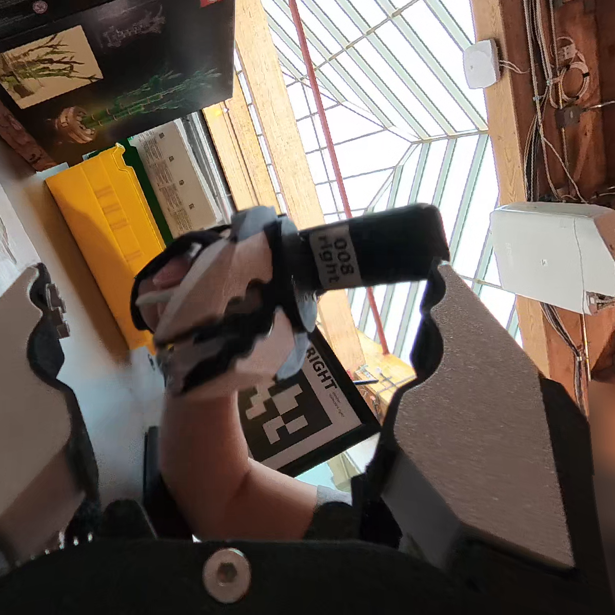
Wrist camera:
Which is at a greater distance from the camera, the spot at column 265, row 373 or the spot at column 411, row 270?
spot at column 411, row 270
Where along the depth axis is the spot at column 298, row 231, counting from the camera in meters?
0.275
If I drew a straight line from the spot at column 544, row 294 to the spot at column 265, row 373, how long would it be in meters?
2.673
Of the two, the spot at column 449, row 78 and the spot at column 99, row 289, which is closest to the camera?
spot at column 99, row 289
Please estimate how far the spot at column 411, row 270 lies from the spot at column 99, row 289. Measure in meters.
0.456
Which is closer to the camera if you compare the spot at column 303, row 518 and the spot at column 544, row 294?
spot at column 303, row 518
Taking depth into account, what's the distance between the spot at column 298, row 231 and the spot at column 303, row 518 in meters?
0.315
